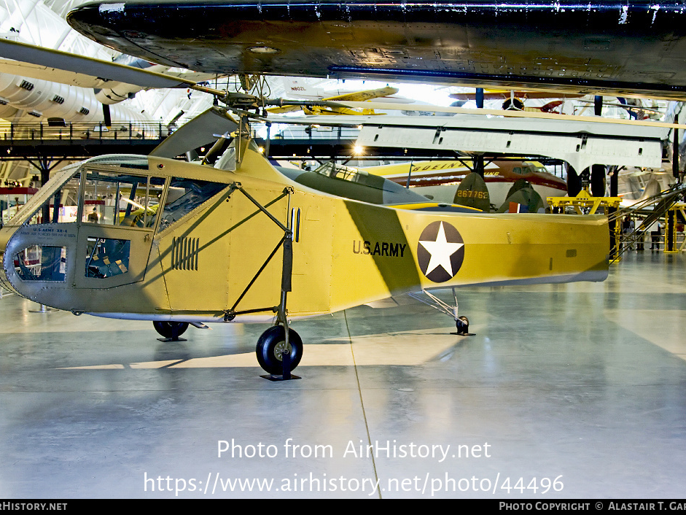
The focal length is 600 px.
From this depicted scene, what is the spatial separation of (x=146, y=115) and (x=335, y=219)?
53694 mm

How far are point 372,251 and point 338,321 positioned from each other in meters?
2.90

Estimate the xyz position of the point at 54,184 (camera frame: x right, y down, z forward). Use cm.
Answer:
(-274, -69, 569)

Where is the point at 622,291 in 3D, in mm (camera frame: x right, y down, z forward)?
(6464, 782, 13629)

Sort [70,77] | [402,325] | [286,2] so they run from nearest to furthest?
1. [286,2]
2. [402,325]
3. [70,77]

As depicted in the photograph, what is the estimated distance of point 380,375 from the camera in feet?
19.9

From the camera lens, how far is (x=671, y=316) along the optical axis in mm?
9887

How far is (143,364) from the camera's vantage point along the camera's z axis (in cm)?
650

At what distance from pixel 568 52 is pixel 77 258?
14.5ft

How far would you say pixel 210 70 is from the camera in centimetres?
489

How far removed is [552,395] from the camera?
5276 millimetres

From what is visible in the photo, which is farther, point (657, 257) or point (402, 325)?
point (657, 257)

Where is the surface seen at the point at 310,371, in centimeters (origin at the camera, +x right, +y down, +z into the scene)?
(-34, 119, 623)

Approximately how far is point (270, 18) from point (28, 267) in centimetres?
336

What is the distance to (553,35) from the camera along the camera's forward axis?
3729 mm

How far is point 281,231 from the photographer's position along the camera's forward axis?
6.37m

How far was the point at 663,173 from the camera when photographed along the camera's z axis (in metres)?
48.4

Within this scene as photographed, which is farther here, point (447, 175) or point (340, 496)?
point (447, 175)

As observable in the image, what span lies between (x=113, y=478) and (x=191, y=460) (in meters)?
0.48

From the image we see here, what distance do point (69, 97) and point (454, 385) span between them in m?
32.8

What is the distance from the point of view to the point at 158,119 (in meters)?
61.8

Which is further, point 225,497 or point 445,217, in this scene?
point 445,217

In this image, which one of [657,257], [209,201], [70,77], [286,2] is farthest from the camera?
[657,257]
